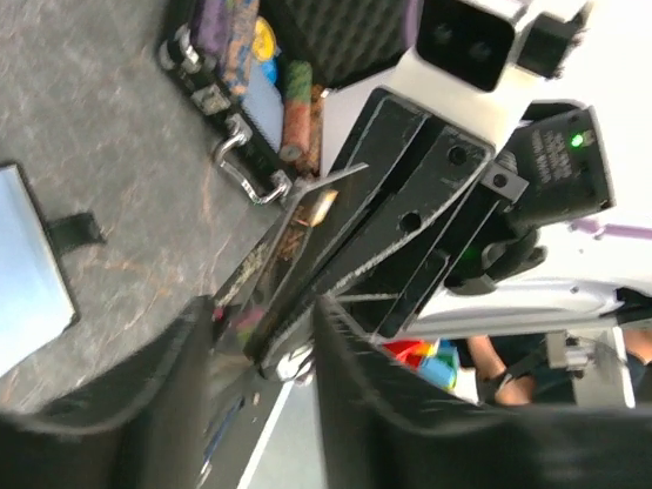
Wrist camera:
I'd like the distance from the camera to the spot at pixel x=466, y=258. 34 centimetres.
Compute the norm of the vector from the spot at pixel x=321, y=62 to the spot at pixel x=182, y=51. 33 centimetres.
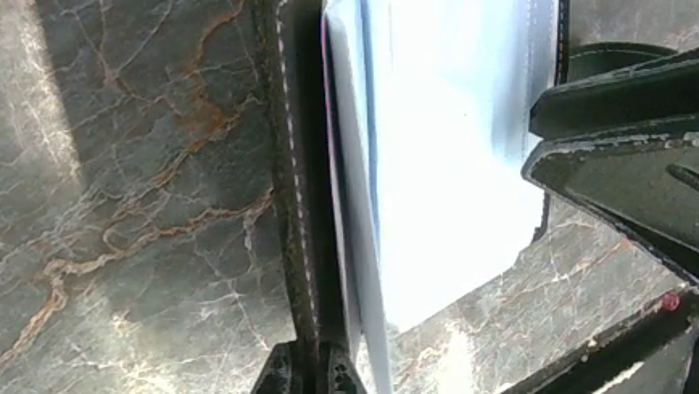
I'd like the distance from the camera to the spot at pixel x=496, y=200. 21 centimetres.
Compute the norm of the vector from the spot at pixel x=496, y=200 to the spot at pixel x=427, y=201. 3 centimetres.
